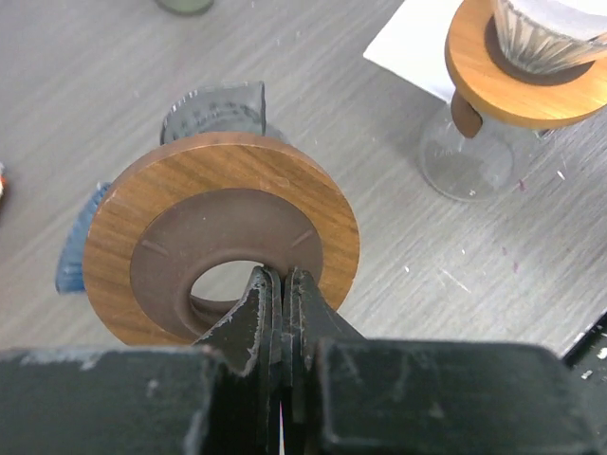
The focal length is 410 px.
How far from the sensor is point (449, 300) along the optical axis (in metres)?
0.337

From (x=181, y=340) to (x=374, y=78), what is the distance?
0.331 metres

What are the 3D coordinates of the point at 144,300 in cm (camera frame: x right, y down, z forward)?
(-5.6, 2.5, 14.2)

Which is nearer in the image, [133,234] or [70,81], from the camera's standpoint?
[133,234]

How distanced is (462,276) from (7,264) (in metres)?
0.410

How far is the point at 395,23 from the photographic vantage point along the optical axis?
415 millimetres

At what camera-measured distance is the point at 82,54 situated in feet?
1.422

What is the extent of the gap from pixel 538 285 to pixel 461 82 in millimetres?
194

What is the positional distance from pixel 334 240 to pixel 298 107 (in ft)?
0.903

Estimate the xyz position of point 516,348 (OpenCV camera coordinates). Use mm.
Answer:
(18, 10, 35)

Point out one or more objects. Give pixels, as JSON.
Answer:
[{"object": "loose wooden ring", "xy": [224, 238]}]

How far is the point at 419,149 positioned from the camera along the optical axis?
37.4cm

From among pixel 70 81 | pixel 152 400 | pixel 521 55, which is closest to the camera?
pixel 152 400

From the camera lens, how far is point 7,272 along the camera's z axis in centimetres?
37.0

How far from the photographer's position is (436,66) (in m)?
0.398

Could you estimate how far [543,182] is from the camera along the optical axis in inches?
14.14

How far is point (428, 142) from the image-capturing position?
1.235 ft

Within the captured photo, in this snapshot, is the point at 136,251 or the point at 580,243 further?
the point at 580,243
